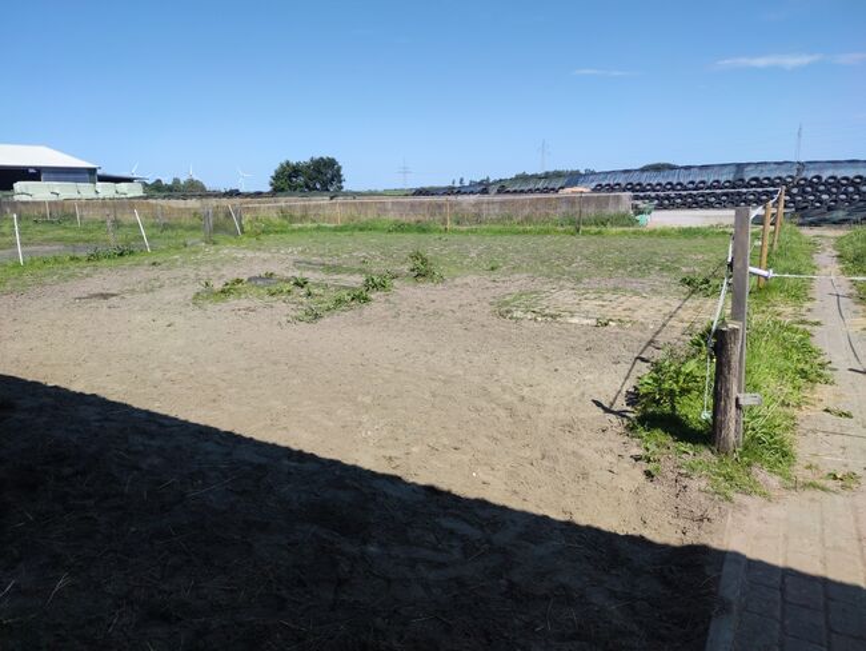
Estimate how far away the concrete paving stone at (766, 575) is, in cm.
344.7
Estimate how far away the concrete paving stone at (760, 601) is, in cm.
322.1
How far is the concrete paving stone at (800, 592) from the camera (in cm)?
330.3
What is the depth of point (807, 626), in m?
3.043
